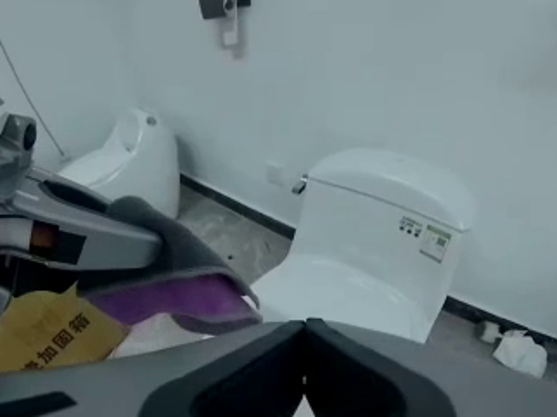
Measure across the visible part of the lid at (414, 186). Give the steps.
Physical size ≈ 33.7 cm
Edge pixels: (327, 157), (476, 208)
Size in pixels = √((476 - 327)² + (208 - 157)²) = 157 px
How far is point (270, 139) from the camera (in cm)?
102.2
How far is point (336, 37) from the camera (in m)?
0.67
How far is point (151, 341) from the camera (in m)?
0.80
